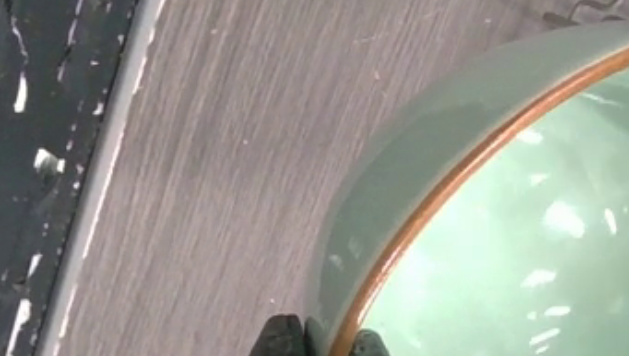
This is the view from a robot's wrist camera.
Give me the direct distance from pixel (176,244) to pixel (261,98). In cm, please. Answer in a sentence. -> distance from pixel (176,244) to pixel (261,98) is roughly 7.4 cm
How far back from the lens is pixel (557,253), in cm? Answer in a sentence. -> The distance from the camera to pixel (557,253) is 17.6 cm.
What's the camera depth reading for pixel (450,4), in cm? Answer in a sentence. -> Seen from the camera, pixel (450,4) lies at a depth of 38.5 cm.
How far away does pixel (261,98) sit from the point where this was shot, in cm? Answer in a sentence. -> The range from the camera to pixel (261,98) is 34.4 cm.
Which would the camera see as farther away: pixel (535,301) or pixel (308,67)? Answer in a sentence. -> For pixel (535,301) versus pixel (308,67), the deeper object is pixel (308,67).
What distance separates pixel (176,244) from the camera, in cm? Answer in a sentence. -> The range from the camera to pixel (176,244) is 35.1 cm.
